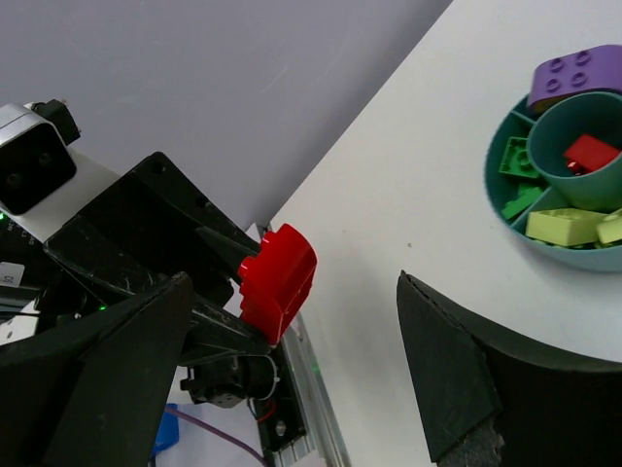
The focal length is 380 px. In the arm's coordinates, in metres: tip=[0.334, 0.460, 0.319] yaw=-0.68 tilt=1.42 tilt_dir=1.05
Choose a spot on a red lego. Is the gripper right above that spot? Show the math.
Red lego: at (588, 151)
Spot straight below the gripper: (548, 364)
Error right in the image ~ 0.089 m
Error up in the image ~ 0.125 m
Image right, in the arm's axes = (cos(yaw), sin(yaw)) = (cos(-0.68), sin(-0.68)) = (0.778, -0.629)
Image up, in the arm's axes = (-sin(yaw), cos(yaw)) = (0.629, 0.778)
Move = error right * image right + error up * image up = 0.089 * (0.778, -0.629) + 0.125 * (0.629, 0.778) = (0.148, 0.041) m
Target = tip + move = (0.334, 0.460) + (0.148, 0.041) = (0.482, 0.501) m
Distance to move = sqrt(0.148**2 + 0.041**2) = 0.154 m
Lined up (within 0.02 m)? 0.154 >= 0.02, so no
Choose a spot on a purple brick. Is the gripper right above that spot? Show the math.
Purple brick: at (593, 68)
Spot straight below the gripper: (548, 364)
Error right in the image ~ 0.110 m
Error up in the image ~ 0.163 m
Image right, in the arm's axes = (cos(yaw), sin(yaw)) = (cos(-0.68), sin(-0.68)) = (0.778, -0.629)
Image up, in the arm's axes = (-sin(yaw), cos(yaw)) = (0.629, 0.778)
Move = error right * image right + error up * image up = 0.110 * (0.778, -0.629) + 0.163 * (0.629, 0.778) = (0.188, 0.058) m
Target = tip + move = (0.334, 0.460) + (0.188, 0.058) = (0.522, 0.518) m
Distance to move = sqrt(0.188**2 + 0.058**2) = 0.197 m
Lined up (within 0.02 m)? 0.197 >= 0.02, so no
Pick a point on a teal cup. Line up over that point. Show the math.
Teal cup: at (593, 114)
Spot straight below the gripper: (548, 364)
Error right in the image ~ 0.100 m
Error up in the image ~ 0.144 m
Image right, in the arm's axes = (cos(yaw), sin(yaw)) = (cos(-0.68), sin(-0.68)) = (0.778, -0.629)
Image up, in the arm's axes = (-sin(yaw), cos(yaw)) = (0.629, 0.778)
Move = error right * image right + error up * image up = 0.100 * (0.778, -0.629) + 0.144 * (0.629, 0.778) = (0.168, 0.049) m
Target = tip + move = (0.334, 0.460) + (0.168, 0.049) = (0.502, 0.509) m
Distance to move = sqrt(0.168**2 + 0.049**2) = 0.175 m
Lined up to begin with (within 0.02 m)? 0.175 >= 0.02, so no
